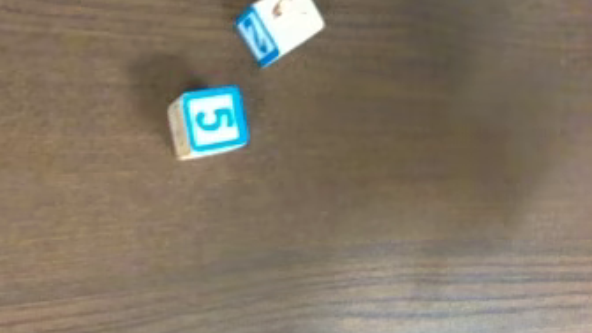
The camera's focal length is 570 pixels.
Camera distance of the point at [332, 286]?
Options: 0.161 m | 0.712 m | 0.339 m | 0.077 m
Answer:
0.339 m
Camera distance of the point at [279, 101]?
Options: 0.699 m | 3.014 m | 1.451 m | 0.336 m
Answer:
0.336 m
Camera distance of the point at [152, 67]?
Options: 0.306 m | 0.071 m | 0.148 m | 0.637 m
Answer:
0.306 m
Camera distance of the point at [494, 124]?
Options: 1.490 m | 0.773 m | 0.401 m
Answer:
0.401 m
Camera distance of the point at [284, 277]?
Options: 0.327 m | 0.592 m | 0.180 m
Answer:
0.327 m
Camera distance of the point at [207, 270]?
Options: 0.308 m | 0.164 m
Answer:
0.308 m
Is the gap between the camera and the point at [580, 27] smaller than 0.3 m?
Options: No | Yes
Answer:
No
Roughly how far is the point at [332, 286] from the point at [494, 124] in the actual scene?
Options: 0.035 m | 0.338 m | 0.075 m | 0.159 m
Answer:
0.159 m
